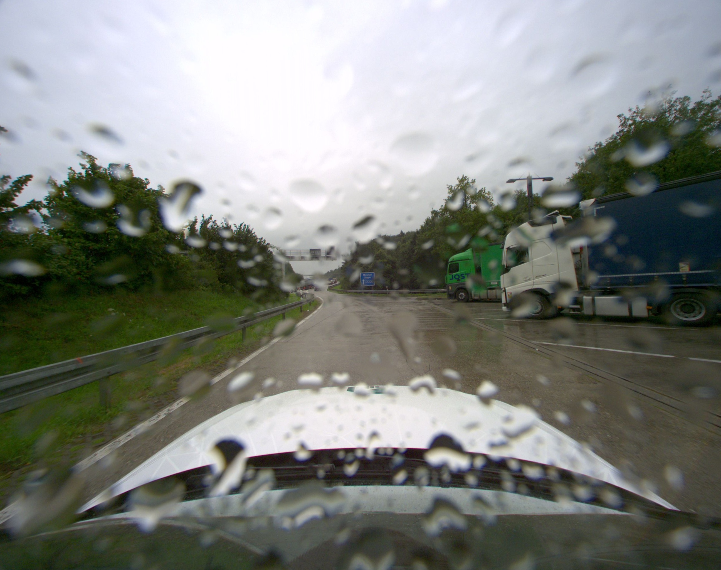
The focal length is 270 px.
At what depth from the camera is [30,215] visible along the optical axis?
18.9 feet

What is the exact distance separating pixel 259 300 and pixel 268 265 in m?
2.54

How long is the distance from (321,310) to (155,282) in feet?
26.1

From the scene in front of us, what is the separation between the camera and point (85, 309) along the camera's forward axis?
7087 mm

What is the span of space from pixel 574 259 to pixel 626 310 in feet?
10.3

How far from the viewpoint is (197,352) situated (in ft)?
22.4

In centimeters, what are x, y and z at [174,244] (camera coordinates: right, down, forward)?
(-783, -156, 1108)

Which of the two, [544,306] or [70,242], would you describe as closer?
[70,242]

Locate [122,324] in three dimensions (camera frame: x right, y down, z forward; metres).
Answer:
(-6.60, 1.08, 7.31)

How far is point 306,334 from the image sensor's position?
8195 millimetres

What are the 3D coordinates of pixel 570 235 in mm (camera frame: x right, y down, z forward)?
(8387, -1913, 11030)

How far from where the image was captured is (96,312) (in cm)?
723

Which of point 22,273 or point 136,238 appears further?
point 136,238

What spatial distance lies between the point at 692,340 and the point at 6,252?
1454 centimetres

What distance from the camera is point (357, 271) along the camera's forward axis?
52.6 metres

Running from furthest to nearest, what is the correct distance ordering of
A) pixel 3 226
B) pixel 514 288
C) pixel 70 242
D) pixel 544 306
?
pixel 514 288
pixel 544 306
pixel 70 242
pixel 3 226

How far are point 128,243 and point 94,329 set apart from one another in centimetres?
306

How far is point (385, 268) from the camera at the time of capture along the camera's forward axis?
51014mm

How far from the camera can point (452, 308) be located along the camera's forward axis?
1575 cm

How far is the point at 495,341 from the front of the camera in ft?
22.9

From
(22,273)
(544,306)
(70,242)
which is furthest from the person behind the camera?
(544,306)

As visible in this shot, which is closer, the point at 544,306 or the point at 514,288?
the point at 544,306

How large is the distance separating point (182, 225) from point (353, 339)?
873cm
